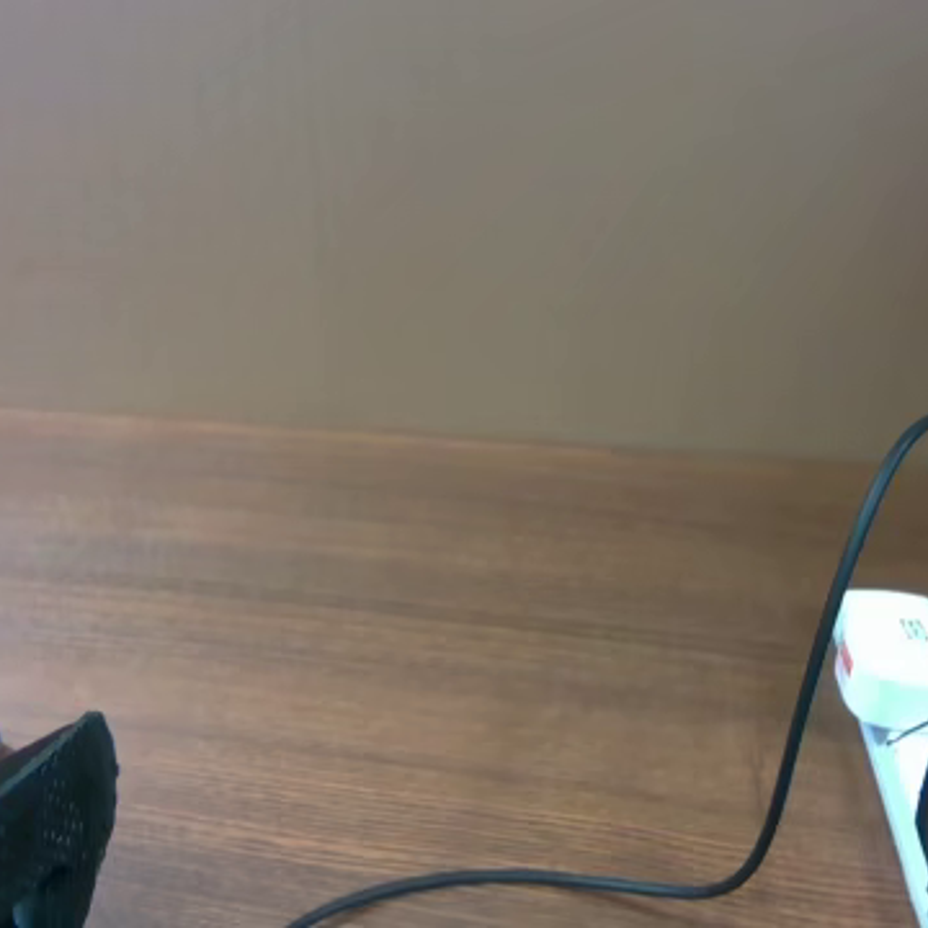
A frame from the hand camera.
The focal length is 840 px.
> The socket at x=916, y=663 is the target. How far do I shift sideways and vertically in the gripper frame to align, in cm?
The alignment correction needed for the socket at x=916, y=663 in the tool frame is 15.5 centimetres right and 13.8 centimetres down.
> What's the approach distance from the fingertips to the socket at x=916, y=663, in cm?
Still 19.6 centimetres.
